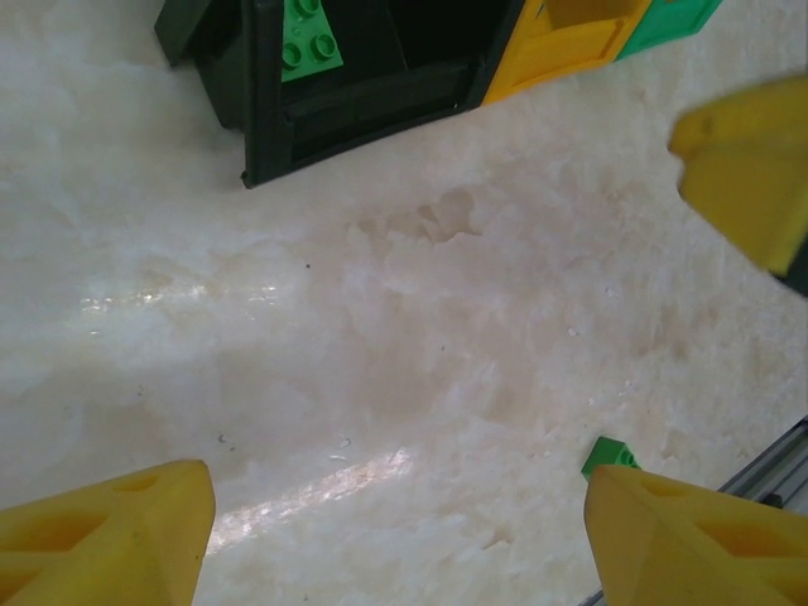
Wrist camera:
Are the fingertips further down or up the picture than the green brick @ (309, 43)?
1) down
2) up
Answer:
1
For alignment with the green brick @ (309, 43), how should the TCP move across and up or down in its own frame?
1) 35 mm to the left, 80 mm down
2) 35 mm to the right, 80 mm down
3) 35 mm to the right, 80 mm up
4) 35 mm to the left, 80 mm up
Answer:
4
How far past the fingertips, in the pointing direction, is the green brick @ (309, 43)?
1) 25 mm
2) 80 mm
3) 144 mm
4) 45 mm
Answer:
3
